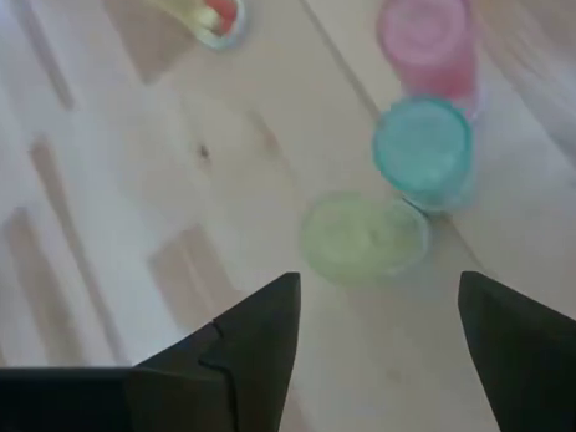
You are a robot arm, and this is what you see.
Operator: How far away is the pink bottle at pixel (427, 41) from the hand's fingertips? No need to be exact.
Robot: 6 cm
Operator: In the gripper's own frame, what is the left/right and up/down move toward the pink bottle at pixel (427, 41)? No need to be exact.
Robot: right by 1 cm, up by 6 cm
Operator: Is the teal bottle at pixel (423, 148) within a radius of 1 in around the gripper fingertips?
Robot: no
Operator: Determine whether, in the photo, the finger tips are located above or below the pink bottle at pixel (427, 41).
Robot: below
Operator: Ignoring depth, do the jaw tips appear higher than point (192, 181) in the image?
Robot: no
